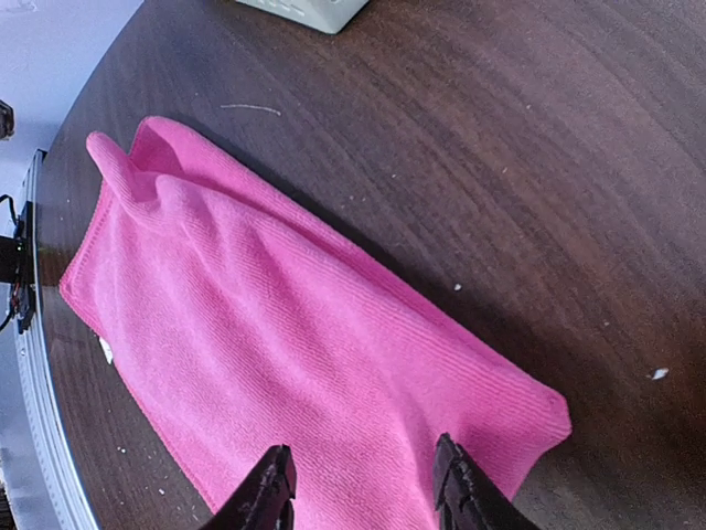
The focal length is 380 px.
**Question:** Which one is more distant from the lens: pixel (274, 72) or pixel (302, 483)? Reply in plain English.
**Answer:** The more distant is pixel (274, 72).

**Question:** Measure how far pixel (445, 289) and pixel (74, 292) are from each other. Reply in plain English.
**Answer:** Straight line: 271 mm.

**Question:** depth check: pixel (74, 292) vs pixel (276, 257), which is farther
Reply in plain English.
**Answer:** Pixel (74, 292) is further away.

